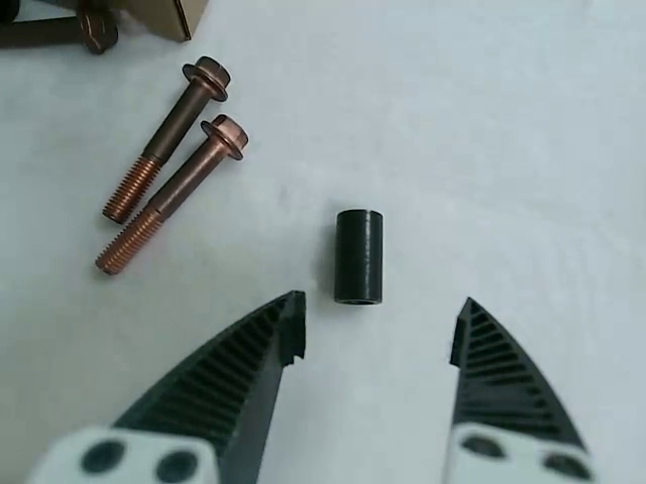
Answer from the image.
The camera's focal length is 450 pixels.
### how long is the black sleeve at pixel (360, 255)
Around 35mm, longest side.

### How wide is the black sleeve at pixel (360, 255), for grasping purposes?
Somewhere near 17mm.

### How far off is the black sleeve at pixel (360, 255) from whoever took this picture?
It's roughly 165mm from the lens.

